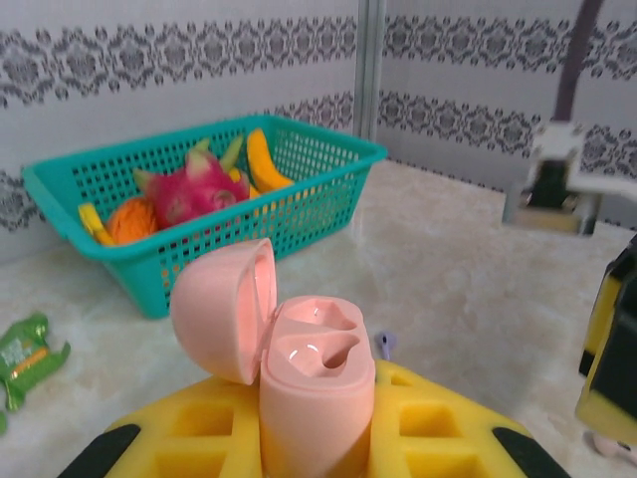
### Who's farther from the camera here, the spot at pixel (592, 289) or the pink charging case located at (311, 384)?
spot at pixel (592, 289)

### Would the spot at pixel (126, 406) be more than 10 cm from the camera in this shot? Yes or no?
yes

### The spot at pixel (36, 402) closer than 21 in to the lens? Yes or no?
yes

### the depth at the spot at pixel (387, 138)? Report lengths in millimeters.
828

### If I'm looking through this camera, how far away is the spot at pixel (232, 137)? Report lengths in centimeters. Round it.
59

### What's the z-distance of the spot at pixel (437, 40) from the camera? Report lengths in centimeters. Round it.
68

